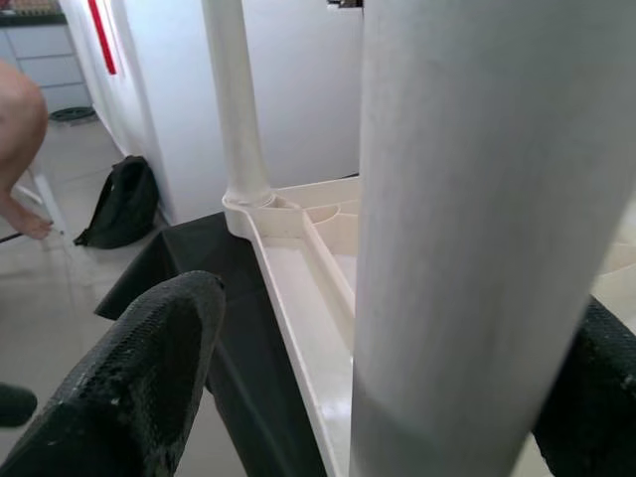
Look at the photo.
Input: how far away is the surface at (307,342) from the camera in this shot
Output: 28.1 centimetres
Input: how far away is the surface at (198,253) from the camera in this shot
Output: 42.4 centimetres
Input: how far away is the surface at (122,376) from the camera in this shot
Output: 5.8 centimetres
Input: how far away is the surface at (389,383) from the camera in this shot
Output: 6.7 centimetres
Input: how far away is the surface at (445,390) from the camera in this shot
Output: 6.0 centimetres
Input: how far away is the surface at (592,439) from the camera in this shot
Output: 6.1 centimetres
